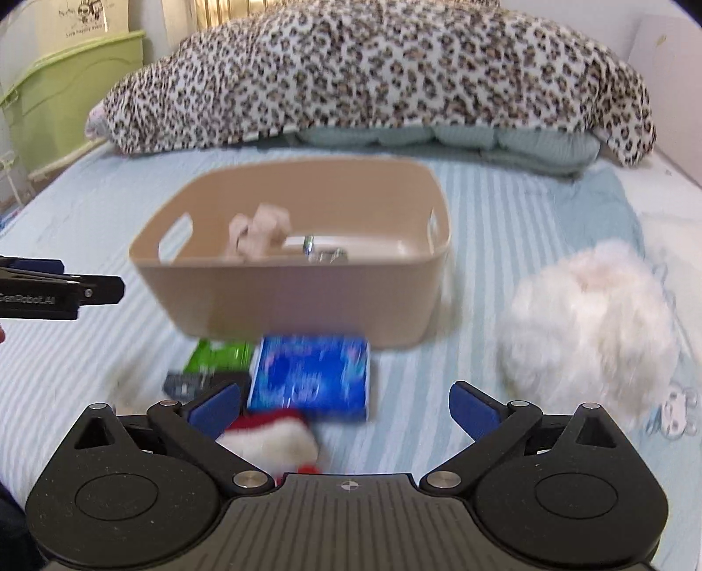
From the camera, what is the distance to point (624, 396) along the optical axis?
0.533 ft

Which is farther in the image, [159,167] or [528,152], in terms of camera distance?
[159,167]

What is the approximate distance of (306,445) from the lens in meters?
0.209

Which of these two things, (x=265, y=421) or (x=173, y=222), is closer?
(x=265, y=421)

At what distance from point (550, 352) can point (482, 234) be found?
27.0 centimetres

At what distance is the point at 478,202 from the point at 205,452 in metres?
0.533

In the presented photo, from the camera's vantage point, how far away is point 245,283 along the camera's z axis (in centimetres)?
24.5

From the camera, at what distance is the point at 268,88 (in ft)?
1.869

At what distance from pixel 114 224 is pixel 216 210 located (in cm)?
29.1

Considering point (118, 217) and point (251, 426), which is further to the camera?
point (118, 217)

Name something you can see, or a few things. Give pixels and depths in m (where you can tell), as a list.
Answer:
- beige bin (290, 299): 0.256 m
- striped bed sheet (66, 374)
- blue box (309, 378): 0.251 m
- green packet (217, 354): 0.297 m

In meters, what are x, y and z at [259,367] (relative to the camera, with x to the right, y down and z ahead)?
(-0.073, 0.049, 0.261)

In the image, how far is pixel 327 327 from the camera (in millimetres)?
280

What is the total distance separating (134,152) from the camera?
0.728 m

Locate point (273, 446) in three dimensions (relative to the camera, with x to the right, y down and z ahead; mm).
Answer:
(-51, 94, 206)

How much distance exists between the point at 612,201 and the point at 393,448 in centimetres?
59.0

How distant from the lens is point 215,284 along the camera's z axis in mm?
249

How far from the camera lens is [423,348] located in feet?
1.014
